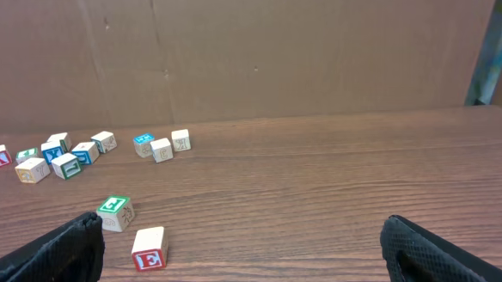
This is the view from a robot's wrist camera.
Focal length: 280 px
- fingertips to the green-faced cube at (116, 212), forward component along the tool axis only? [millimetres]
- Moving straight along its axis, the tool tip reaches the level of the green-faced cube at (116, 212) after 189 millimeters.
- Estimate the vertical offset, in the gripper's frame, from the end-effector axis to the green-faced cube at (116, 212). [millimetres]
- The up/down move of the end effector in its own frame that lines it up with the green-faced cube at (116, 212) is 164 millimeters down.
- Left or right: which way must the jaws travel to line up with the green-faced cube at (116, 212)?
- Compared with the jaws, the green-faced cube at (116, 212) is off to the left.
